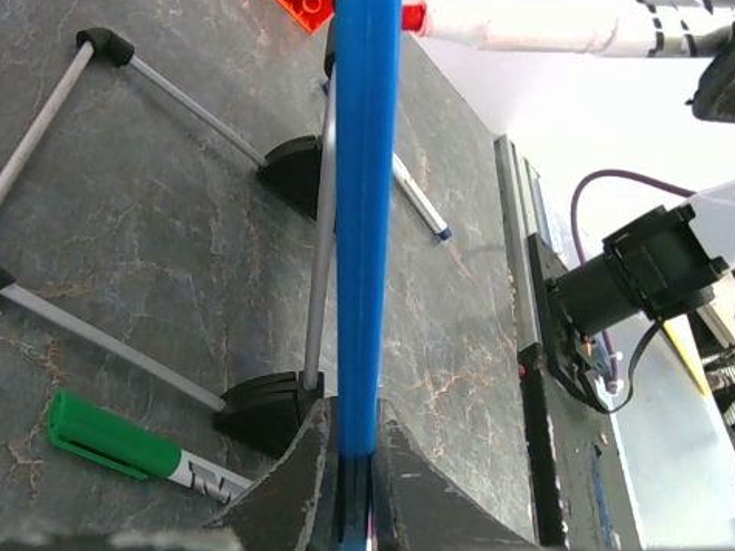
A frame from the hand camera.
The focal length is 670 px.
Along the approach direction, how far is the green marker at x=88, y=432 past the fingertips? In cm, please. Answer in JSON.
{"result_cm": 1.9}
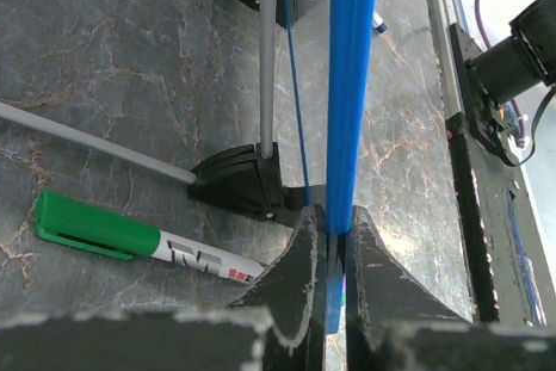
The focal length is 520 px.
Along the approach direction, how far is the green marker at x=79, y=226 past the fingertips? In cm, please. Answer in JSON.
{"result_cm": 0.9}
